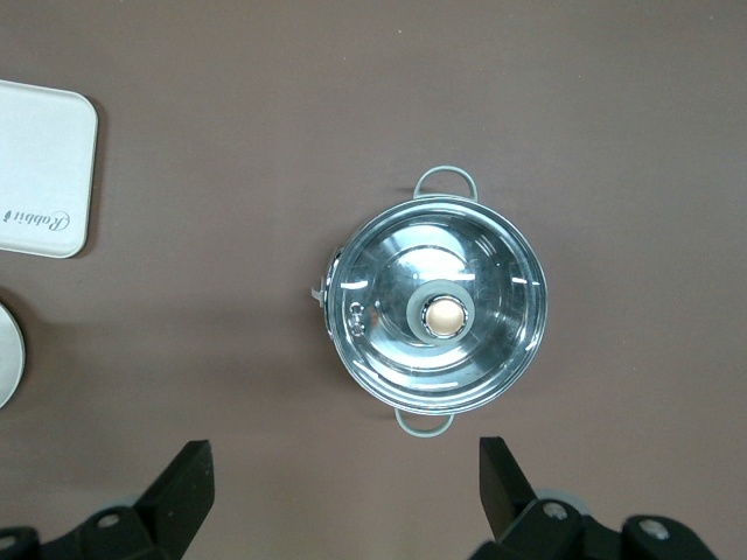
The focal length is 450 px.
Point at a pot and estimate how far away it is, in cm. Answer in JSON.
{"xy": [432, 298], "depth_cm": 48.9}
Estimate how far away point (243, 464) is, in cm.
63.9
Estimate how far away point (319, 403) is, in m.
0.633
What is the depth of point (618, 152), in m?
0.606
